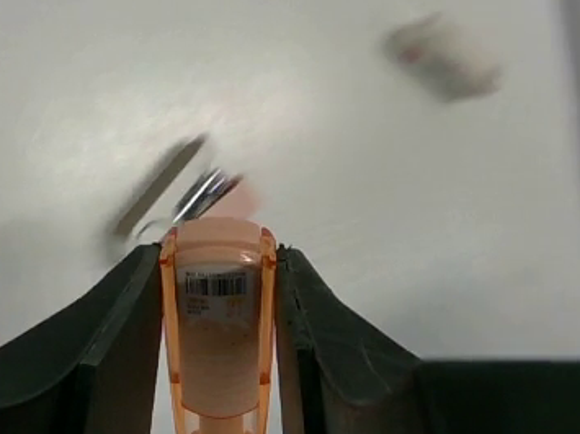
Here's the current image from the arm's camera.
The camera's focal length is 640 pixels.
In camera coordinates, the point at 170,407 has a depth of 11.9 inches.
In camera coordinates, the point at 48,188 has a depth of 10.6 inches.
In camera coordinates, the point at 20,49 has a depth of 10.3 inches.
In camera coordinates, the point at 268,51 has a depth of 12.5 inches.
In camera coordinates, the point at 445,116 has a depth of 14.7 inches.
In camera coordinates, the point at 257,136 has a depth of 12.5 inches.
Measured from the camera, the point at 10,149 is 10.3 inches away.
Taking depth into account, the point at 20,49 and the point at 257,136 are 4.6 inches apart.
